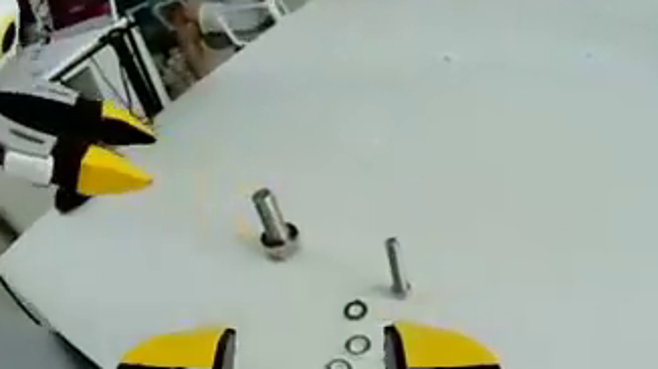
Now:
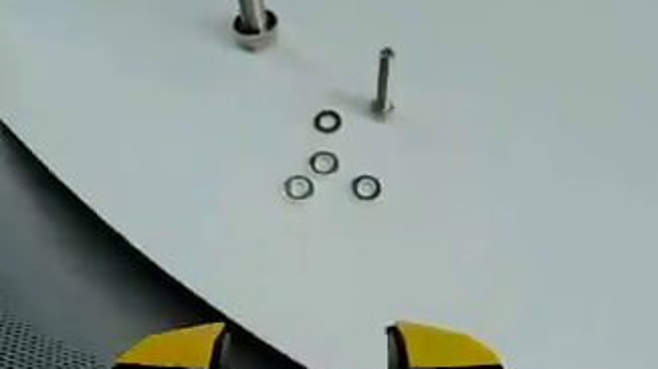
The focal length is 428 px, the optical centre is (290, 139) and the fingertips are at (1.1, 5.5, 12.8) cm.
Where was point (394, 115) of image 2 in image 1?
[413, 292]
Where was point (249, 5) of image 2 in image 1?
[270, 221]
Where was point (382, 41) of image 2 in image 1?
[388, 230]
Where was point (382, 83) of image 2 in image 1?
[394, 269]
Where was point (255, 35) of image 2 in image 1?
[280, 246]
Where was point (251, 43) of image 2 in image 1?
[278, 253]
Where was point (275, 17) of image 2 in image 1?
[295, 228]
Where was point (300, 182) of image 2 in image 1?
[339, 365]
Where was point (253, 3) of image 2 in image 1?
[273, 219]
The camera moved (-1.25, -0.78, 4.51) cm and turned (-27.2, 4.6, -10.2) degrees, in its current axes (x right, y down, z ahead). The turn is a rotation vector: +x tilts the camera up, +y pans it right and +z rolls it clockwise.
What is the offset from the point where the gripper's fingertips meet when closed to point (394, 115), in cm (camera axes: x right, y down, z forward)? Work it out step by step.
Same point in image 1: (413, 292)
Lens distortion: too large to triangulate
Depth by eye ≈ 29.1 cm
Right of the camera = (x − centre x) × depth ÷ focal length = (394 − 290) × 29.1 ÷ 428 = 7.1 cm
Down from the camera = (y − centre y) × depth ÷ focal length = (115 − 139) × 29.1 ÷ 428 = -1.6 cm
Offset = (right, down, depth) − fingertips = (7.1, -1.6, 29.1) − (1.1, 5.5, 12.8) = (6.0, -7.1, 16.3) cm
Would closing now pinch that exact spot? no
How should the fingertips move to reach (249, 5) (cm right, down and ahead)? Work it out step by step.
Same point in image 1: (270, 221)
Lens distortion: too large to triangulate
Depth by eye ≈ 30.7 cm
Right of the camera ≈ -3.1 cm
Down from the camera ≈ -10.0 cm
Offset = (right, down, depth) − fingertips = (-3.1, -10.0, 30.7) − (1.1, 5.5, 12.8) = (-4.2, -15.5, 17.9) cm
Would closing now pinch that exact spot? no
